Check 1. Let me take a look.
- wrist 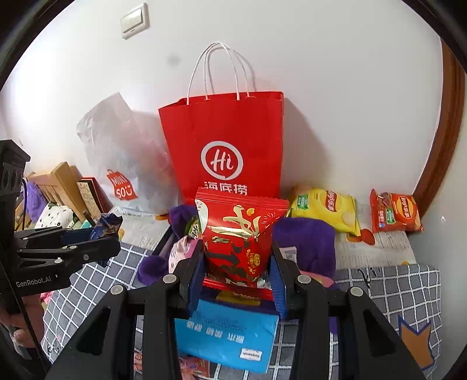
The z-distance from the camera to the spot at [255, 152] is 12.0 inches.
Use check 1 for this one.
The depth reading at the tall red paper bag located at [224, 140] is 12.0 inches.
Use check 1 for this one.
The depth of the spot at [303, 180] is 17.3 inches.
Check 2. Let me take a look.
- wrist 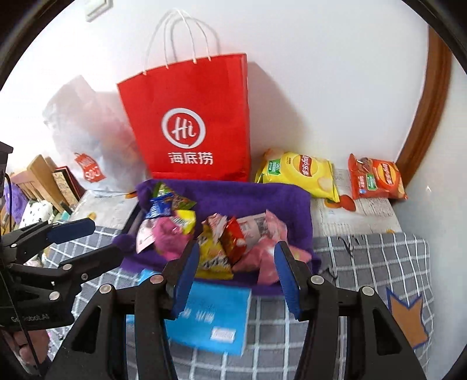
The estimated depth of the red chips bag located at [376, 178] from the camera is 13.8 inches.
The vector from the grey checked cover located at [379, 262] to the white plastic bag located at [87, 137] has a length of 24.7 inches.
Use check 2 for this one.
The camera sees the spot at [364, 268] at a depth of 9.6 inches.
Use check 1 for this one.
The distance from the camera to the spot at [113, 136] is 11.5 inches.
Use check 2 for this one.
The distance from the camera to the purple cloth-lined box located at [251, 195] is 14.2 inches.
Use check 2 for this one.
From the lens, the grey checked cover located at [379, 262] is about 9.6 inches away.
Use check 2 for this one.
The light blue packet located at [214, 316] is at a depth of 6.9 inches.
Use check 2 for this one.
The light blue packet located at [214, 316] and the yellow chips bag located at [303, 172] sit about 12.7 inches from each other.
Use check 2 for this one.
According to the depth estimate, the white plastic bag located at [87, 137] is 10.2 inches from the camera.
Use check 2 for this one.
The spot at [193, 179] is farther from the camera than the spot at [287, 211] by 2.2 inches.
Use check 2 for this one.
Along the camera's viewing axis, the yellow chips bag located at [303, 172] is 14.6 inches out.
